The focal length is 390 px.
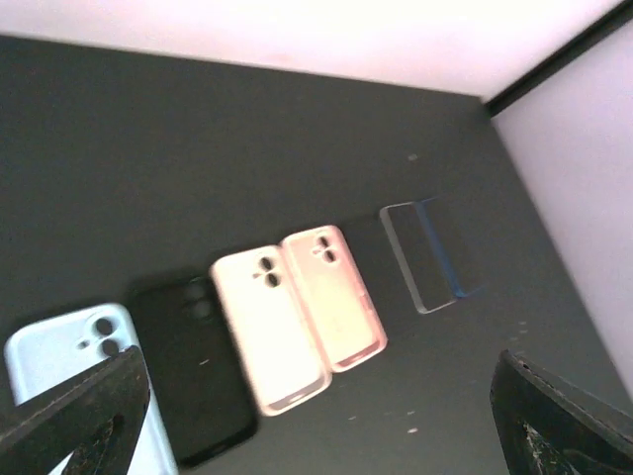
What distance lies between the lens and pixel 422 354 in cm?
46.5

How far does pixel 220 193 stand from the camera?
0.40 m

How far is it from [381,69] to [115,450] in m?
0.62

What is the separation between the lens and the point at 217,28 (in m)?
0.42

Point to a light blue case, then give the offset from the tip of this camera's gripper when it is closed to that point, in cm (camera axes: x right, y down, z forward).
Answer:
[64,361], offset (-18.4, 5.5, 18.3)

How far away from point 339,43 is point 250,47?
0.12 metres

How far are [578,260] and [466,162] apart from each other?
31.6cm

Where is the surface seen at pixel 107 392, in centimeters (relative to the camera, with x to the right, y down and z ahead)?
(-4.3, 3.1, 7.8)

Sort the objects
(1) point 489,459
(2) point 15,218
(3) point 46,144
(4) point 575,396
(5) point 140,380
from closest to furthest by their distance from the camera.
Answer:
1. (4) point 575,396
2. (5) point 140,380
3. (2) point 15,218
4. (3) point 46,144
5. (1) point 489,459

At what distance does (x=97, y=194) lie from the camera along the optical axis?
0.34 meters

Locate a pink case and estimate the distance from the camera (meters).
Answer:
[331, 298], 0.421 meters

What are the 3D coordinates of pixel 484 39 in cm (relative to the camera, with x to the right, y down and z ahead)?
(26.4, -32.0, 61.2)

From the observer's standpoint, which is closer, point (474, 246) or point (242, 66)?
point (242, 66)

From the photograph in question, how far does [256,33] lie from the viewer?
0.45 metres

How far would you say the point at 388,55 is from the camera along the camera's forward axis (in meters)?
0.57

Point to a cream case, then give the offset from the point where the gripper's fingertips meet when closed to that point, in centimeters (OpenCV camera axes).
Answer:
(268,337), offset (-4.7, 5.9, 27.1)

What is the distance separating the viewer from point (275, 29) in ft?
1.49

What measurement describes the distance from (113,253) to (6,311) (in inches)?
3.23

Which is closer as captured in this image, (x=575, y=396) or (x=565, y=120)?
(x=575, y=396)

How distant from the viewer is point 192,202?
0.38 meters

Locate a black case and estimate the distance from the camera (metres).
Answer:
[193, 367], 0.324 metres
